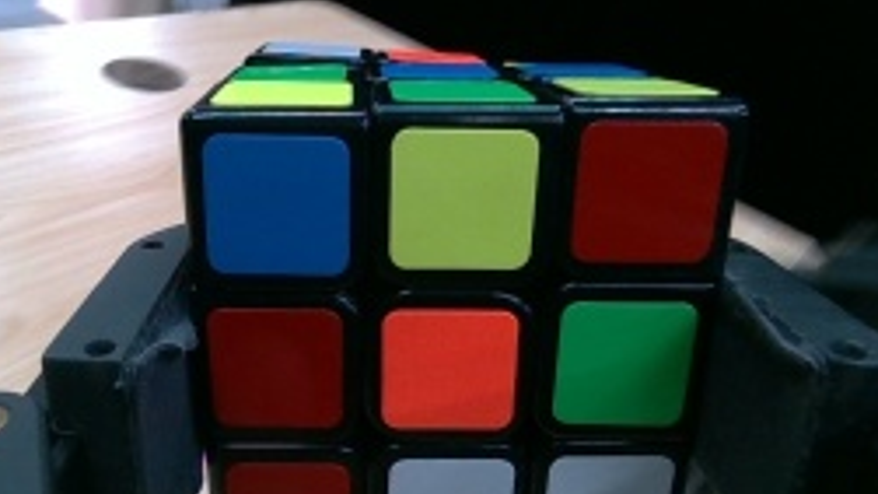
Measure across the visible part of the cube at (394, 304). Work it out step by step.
True size ≈ 5.9 cm
Edge pixels: (194, 304), (715, 304)
Size in pixels = 715 − 194 = 521 px
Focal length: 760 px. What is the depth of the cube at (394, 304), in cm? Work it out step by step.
Distance from the camera = focal length × true size ÷ size in pixels = 760 × 5.9 ÷ 521 = 8.6 cm
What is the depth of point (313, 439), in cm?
9.1
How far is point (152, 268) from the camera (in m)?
0.092
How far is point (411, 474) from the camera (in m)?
0.092
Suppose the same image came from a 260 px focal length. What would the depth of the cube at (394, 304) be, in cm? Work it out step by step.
Distance from the camera = focal length × true size ÷ size in pixels = 260 × 5.9 ÷ 521 = 2.9 cm
